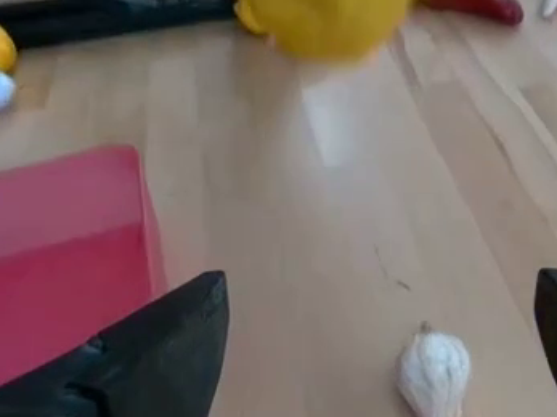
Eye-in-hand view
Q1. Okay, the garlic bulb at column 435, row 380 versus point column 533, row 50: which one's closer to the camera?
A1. the garlic bulb at column 435, row 380

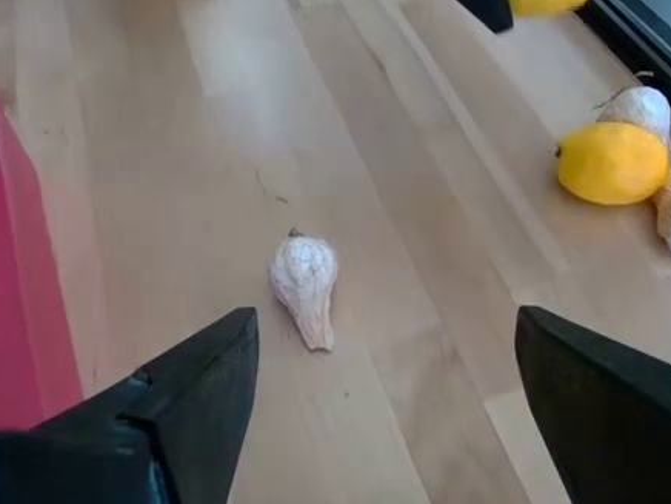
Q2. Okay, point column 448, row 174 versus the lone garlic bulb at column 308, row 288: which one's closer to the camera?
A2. the lone garlic bulb at column 308, row 288

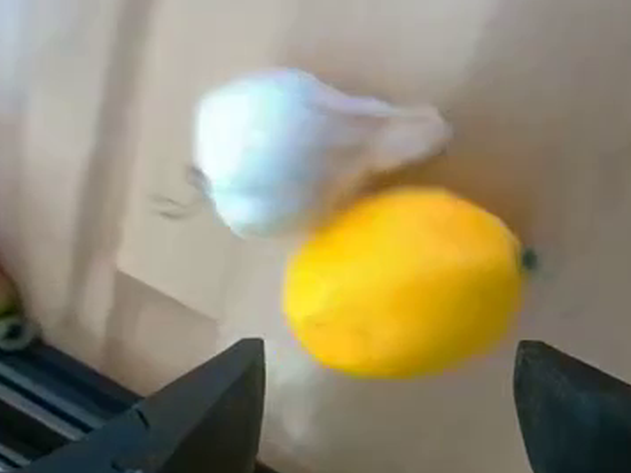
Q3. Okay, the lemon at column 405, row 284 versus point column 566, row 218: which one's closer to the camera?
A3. the lemon at column 405, row 284

